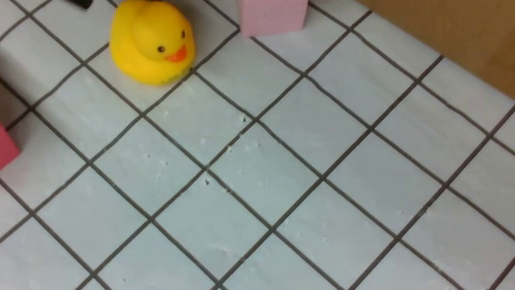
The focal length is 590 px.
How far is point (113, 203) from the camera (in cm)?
30.9
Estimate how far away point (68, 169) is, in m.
0.317
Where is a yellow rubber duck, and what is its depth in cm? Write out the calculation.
Position in the image: (151, 45)
Edge pixels: (111, 37), (195, 48)
Size in pixels = √((195 - 111)² + (48 - 37)²) = 85 px
Physical size ≈ 4.6 cm
Distance = focal length · physical size / size in pixels = 590 · 4.6 / 85 = 31.9 cm
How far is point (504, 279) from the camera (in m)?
0.292
